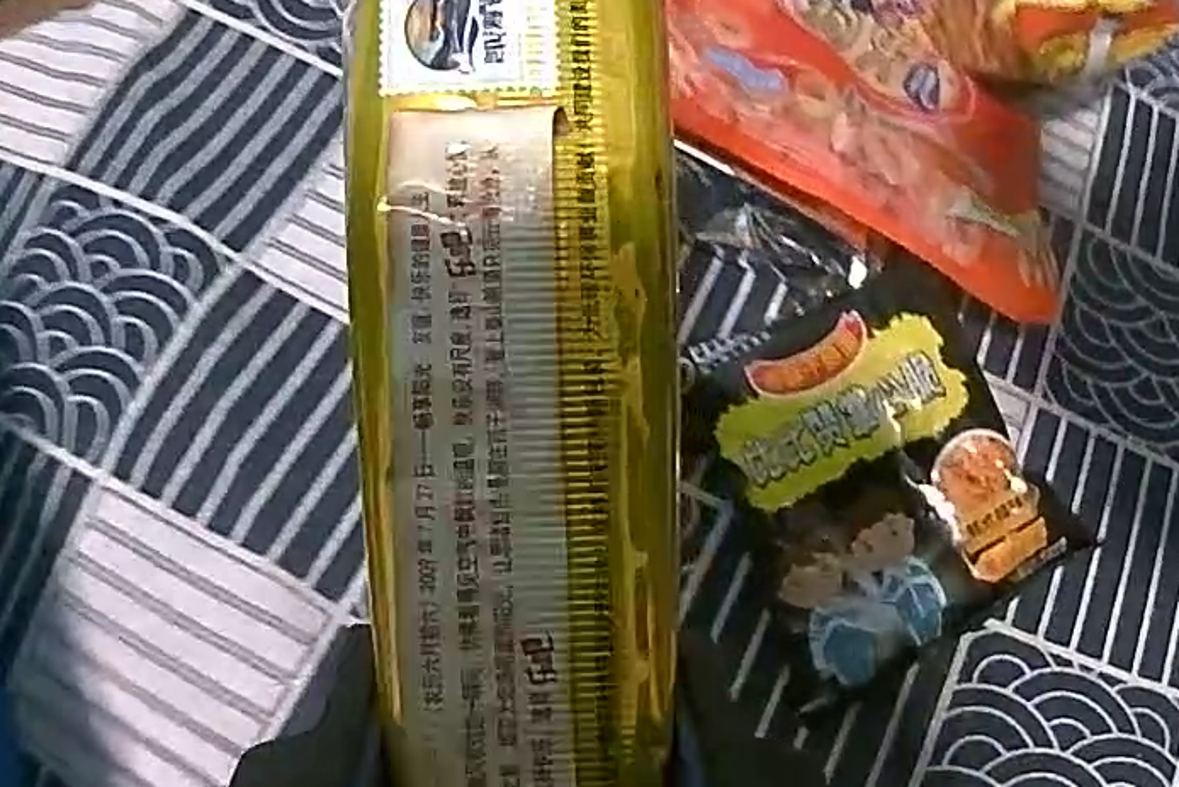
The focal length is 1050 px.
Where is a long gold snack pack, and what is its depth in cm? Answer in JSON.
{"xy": [512, 434], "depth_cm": 9.9}
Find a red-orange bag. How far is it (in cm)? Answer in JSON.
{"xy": [851, 111], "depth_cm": 26.8}
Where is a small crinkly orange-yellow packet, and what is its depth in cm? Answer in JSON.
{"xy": [1055, 17], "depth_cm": 25.6}
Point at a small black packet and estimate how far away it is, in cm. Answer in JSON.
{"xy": [885, 502], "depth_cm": 24.3}
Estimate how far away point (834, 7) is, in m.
0.288
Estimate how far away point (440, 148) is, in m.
0.101
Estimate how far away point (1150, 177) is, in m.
0.320
